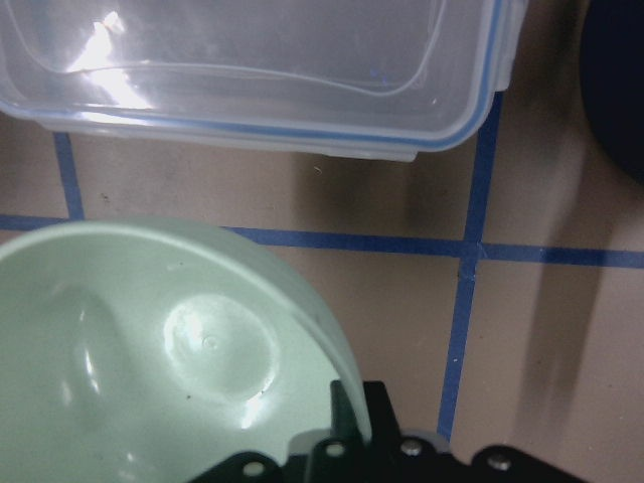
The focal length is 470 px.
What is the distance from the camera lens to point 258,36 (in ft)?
0.633

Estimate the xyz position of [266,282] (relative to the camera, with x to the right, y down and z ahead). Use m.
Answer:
(-0.016, 0.011, 0.121)

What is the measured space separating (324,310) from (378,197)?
0.133 metres

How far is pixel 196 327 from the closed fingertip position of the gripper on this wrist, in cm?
7.1

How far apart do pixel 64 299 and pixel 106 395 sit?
4.5 centimetres

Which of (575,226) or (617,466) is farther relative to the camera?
(617,466)

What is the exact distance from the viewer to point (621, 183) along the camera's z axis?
244mm

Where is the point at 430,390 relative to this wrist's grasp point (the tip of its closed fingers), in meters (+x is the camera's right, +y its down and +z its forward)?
(0.055, 0.039, 0.142)

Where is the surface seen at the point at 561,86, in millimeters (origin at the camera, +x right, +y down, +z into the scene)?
(117, -76, 231)

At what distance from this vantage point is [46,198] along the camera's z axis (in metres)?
0.283

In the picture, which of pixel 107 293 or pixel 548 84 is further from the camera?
pixel 548 84

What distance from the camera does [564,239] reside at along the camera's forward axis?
25.8 cm

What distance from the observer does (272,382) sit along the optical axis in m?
0.185

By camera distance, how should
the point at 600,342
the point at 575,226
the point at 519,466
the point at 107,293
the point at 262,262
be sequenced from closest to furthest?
1. the point at 519,466
2. the point at 262,262
3. the point at 107,293
4. the point at 575,226
5. the point at 600,342

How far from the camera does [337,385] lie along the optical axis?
151 millimetres

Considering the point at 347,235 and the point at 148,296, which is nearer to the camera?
the point at 148,296

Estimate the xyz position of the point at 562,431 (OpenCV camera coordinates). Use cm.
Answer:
(15.3, 12.6, 30.1)

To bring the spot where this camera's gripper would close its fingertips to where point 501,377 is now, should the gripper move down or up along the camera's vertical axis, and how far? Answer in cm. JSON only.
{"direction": "down", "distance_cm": 2.8}

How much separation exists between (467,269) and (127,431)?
19.1 centimetres

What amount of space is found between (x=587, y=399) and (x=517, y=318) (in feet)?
0.245

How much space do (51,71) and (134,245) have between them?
0.098m

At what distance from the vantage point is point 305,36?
193 mm

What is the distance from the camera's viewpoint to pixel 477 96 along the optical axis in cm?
16.8

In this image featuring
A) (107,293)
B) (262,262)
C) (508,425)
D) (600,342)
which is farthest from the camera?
(508,425)

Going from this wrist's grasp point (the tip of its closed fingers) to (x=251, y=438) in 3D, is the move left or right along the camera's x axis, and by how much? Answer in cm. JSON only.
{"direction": "left", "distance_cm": 4.2}

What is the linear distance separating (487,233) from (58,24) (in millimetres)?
229

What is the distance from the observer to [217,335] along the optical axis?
0.597 ft
